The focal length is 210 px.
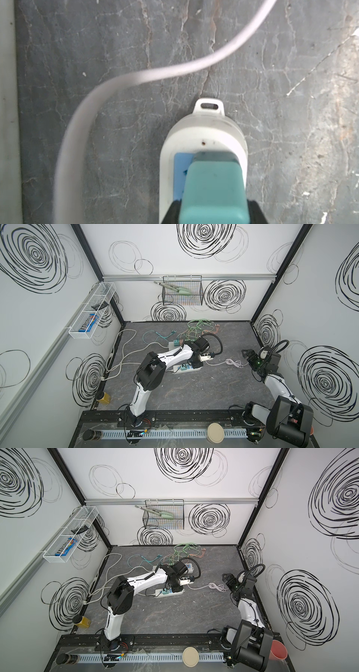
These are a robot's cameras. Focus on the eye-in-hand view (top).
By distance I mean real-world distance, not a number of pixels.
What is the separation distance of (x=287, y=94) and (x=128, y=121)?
4.33 inches

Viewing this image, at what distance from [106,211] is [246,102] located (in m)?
0.13

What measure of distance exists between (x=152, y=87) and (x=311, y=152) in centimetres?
11.6

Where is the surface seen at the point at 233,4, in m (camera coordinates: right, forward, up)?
(0.034, 0.123, 0.062)

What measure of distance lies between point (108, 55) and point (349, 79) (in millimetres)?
158

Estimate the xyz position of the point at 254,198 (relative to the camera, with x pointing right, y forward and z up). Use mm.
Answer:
(55, 154, -58)

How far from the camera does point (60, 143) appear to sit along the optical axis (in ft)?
0.59

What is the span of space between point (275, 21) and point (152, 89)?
91 millimetres

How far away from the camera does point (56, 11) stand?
5.98 inches

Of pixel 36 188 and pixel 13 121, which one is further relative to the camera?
pixel 36 188

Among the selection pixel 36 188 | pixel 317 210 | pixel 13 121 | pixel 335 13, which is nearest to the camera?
pixel 335 13

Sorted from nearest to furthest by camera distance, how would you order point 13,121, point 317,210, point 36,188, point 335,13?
point 335,13 < point 317,210 < point 13,121 < point 36,188

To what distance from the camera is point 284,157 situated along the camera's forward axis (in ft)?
0.46

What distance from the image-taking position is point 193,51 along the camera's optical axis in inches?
5.39

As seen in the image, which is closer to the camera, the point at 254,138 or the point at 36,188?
the point at 254,138

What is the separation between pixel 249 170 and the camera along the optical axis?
5.87 inches

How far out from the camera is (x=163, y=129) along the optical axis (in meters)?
0.16

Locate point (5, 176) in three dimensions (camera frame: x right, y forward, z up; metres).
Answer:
(-0.119, 0.179, -0.040)

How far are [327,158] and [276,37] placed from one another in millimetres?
84

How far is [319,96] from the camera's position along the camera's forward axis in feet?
0.41

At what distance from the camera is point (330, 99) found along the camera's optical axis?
123 millimetres

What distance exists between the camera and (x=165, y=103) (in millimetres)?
151

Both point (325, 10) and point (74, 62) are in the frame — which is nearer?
point (325, 10)
